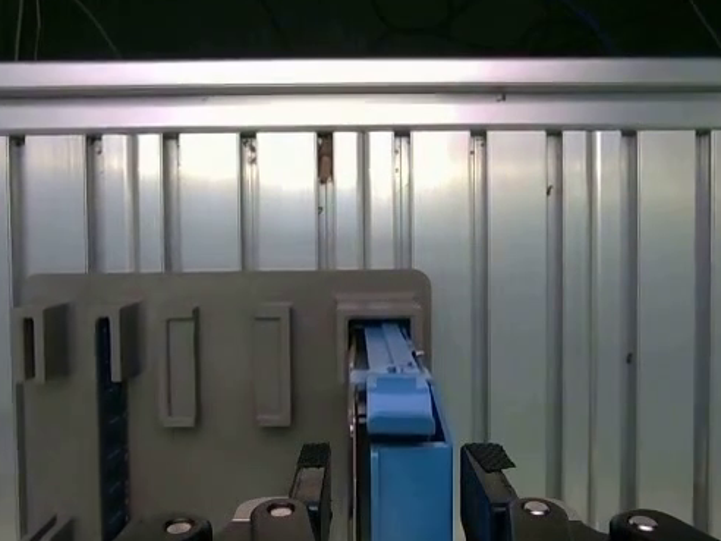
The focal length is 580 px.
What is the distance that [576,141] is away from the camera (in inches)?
11.86

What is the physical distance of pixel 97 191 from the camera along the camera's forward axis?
0.997ft

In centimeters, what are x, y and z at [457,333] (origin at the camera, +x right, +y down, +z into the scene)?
(5.1, 3.3, 30.7)

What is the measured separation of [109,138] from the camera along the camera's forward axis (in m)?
0.298

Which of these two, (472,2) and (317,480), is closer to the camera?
(317,480)

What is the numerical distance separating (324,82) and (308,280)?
0.335 ft

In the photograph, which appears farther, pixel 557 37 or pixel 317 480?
pixel 557 37

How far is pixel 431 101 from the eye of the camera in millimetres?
300

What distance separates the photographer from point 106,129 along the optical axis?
0.298m

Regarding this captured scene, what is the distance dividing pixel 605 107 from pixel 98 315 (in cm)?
27.4

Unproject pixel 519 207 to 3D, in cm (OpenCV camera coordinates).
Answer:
(8.3, -3.3, 30.4)

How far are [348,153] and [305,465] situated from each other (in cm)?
19.1

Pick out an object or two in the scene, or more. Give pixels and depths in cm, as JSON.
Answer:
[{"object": "disk", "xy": [408, 393], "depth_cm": 14.9}]

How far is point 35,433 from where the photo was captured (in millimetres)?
301

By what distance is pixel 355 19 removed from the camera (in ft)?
3.592

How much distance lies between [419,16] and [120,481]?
1026 mm

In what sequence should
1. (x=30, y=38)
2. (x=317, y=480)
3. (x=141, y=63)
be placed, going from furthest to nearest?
(x=30, y=38), (x=141, y=63), (x=317, y=480)

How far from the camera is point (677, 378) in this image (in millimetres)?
310
